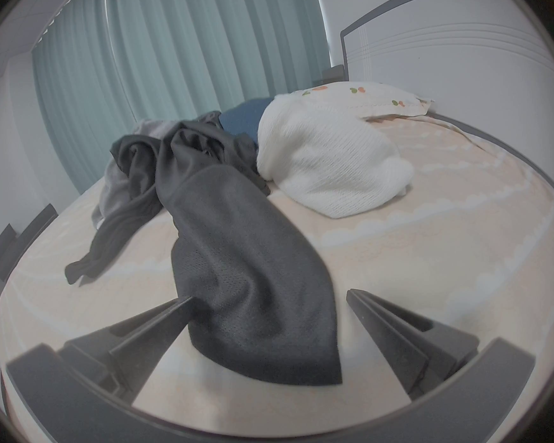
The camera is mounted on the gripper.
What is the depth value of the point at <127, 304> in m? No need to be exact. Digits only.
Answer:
0.09
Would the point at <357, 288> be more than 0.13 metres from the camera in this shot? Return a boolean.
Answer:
False
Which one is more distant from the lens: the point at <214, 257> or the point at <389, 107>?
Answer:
point at <389, 107>
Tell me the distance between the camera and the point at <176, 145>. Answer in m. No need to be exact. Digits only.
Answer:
0.14
